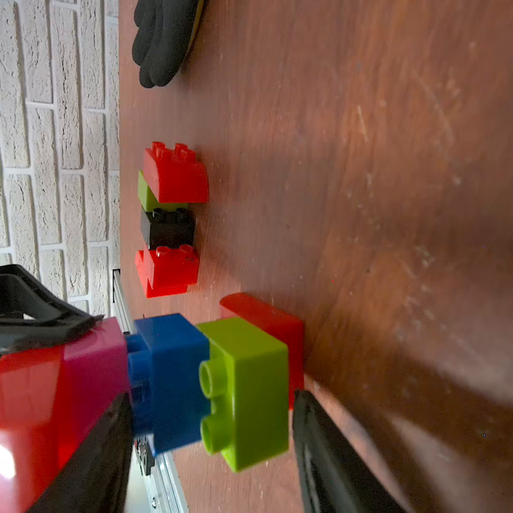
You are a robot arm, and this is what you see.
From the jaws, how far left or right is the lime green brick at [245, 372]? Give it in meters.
0.008 m right
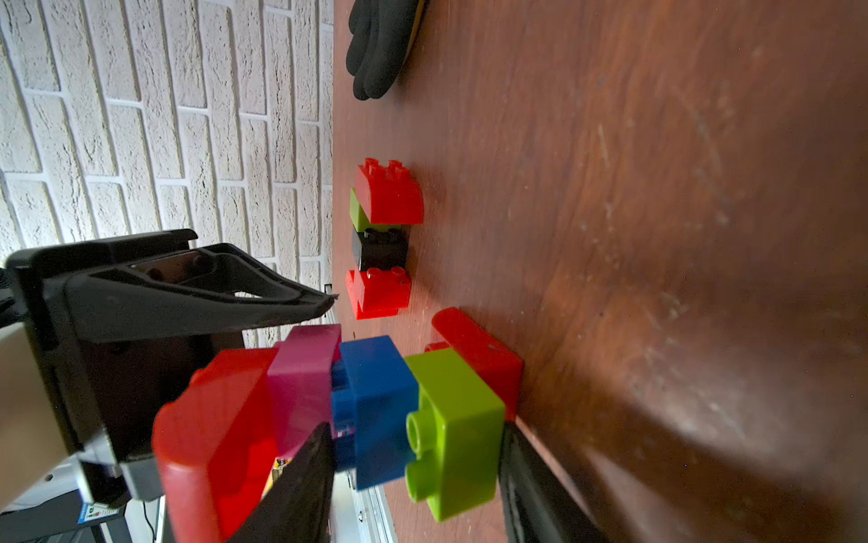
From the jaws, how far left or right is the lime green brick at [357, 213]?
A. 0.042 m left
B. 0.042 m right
A
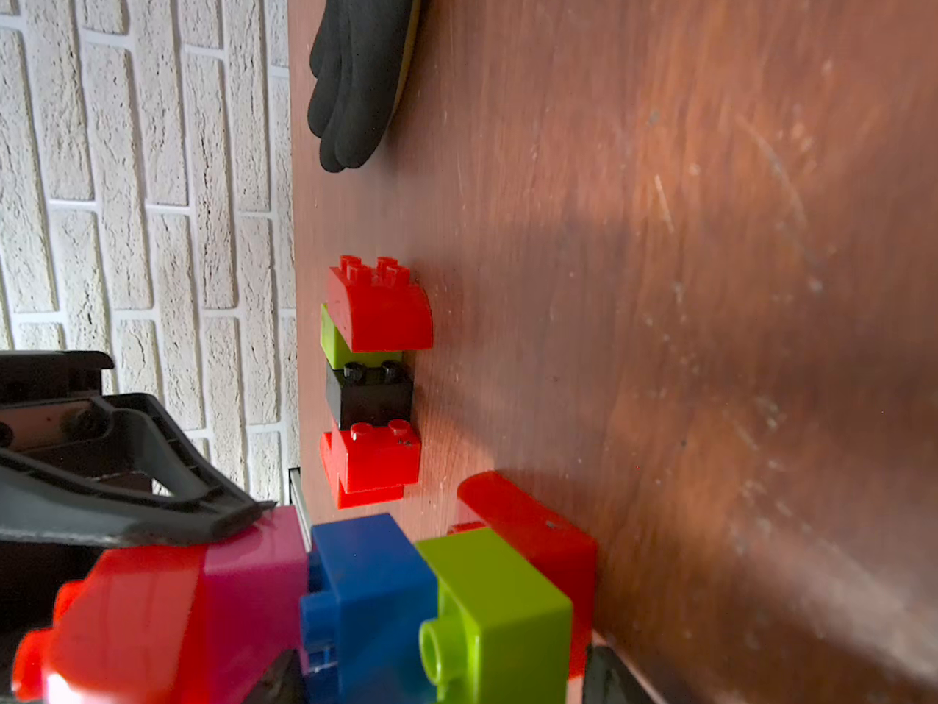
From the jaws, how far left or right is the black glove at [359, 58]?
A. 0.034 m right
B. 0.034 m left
B
